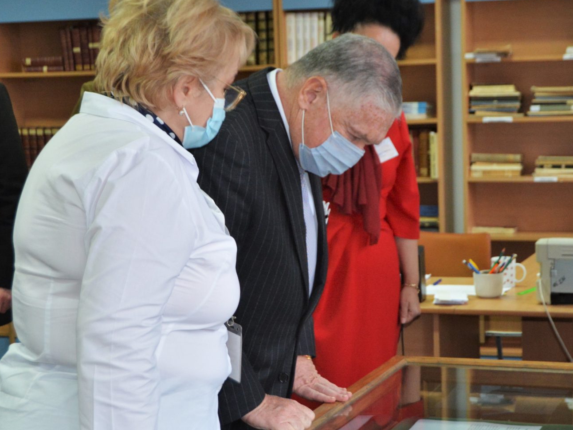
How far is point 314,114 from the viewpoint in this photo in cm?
191

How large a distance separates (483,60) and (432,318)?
232cm

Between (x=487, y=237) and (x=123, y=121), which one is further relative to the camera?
(x=487, y=237)

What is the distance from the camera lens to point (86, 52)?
6.40m

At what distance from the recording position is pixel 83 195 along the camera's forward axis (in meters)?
1.25

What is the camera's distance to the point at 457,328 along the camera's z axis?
3.84 metres

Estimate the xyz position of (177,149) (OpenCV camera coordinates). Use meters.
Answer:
(-0.15, -0.09, 1.36)

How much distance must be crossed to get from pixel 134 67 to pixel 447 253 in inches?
134

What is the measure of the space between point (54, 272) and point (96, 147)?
18cm

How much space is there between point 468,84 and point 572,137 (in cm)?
70

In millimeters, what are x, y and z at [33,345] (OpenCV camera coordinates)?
(-347, 180, 1334)

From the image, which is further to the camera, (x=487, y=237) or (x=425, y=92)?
(x=425, y=92)

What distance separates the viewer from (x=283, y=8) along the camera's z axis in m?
5.92

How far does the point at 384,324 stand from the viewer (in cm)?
288

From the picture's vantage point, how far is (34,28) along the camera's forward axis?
6.75 m

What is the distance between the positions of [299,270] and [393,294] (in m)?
1.15

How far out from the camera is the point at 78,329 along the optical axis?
123 centimetres

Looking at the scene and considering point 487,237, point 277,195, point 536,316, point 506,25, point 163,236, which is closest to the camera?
point 163,236

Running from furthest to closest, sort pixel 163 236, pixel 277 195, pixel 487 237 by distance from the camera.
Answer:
1. pixel 487 237
2. pixel 277 195
3. pixel 163 236

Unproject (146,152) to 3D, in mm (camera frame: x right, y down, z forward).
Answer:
(-180, -80, 1267)

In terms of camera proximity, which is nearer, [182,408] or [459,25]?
[182,408]

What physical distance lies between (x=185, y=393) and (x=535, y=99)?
180 inches

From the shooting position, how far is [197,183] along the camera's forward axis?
5.39ft
